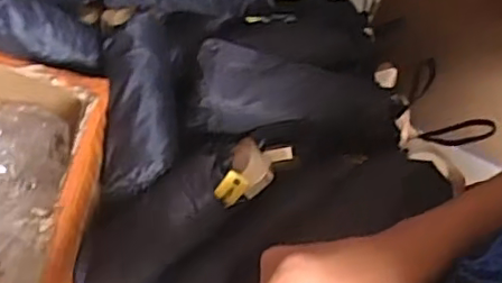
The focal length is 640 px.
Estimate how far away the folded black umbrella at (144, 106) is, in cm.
51.6
